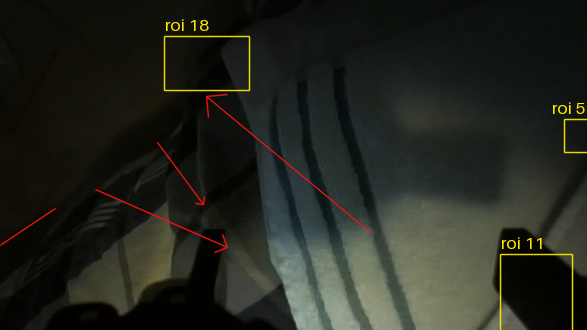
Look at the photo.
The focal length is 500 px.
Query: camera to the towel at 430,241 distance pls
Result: Estimated at 25.9 cm.
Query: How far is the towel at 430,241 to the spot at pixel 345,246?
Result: Estimated: 4.7 cm.
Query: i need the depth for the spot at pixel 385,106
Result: Maybe 25.8 cm.
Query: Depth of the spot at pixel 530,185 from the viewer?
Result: I'd say 23.7 cm.
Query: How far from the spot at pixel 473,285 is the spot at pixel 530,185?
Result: 5.7 cm or so.
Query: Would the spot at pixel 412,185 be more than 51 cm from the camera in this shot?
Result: no
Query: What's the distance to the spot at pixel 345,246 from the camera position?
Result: About 28.1 cm from the camera.
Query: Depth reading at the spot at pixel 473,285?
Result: Somewhere near 25.5 cm.
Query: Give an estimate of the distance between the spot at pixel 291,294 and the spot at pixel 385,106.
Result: About 13.4 cm apart.
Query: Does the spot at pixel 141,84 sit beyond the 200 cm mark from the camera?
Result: no
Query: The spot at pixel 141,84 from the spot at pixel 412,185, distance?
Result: Somewhere around 92.5 cm.
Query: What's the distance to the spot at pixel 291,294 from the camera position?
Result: Somewhere near 31.6 cm.
